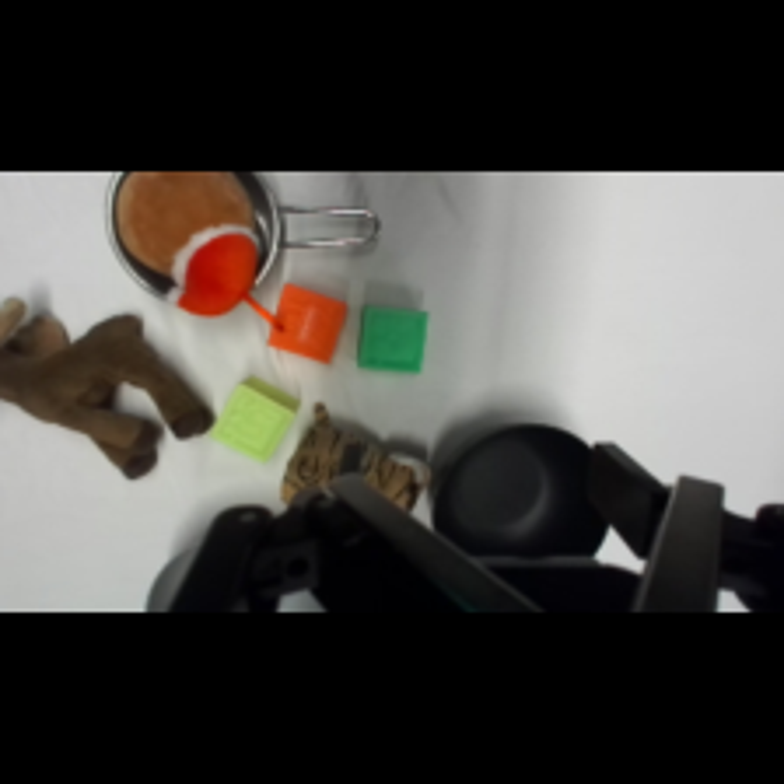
Q1. Find the red block. Give the pixel, then the depth in centimeters.
A1. (309, 323), 36cm

Q2. Find the tabletop and give the pixel.
A2. (596, 299)

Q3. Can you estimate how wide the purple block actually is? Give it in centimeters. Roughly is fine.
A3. not visible

Q4. Find a green block. Give the pixel, then the depth in centimeters.
A4. (393, 337), 38cm

